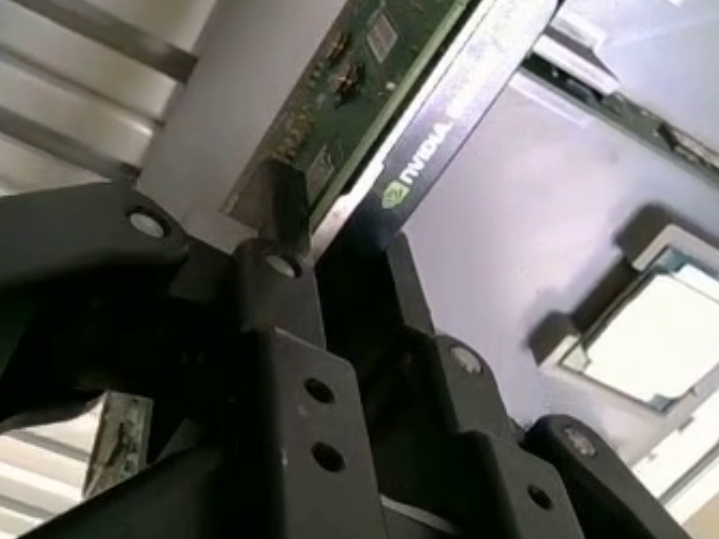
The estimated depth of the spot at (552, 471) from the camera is 10.1 centimetres.
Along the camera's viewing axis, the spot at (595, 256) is 27.8 centimetres out.
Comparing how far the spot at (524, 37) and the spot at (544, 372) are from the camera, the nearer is the spot at (524, 37).
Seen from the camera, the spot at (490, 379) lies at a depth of 12.3 centimetres.
